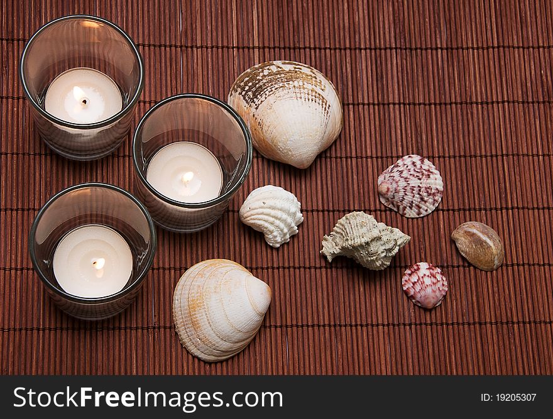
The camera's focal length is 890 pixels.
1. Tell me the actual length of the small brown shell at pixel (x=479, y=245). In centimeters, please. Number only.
3
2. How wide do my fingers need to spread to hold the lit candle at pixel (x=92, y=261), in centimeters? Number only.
4
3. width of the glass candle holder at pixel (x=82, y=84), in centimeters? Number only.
6
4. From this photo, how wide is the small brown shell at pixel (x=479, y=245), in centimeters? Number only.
2
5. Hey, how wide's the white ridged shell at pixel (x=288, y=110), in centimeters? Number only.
6
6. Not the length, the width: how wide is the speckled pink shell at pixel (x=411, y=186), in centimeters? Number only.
3
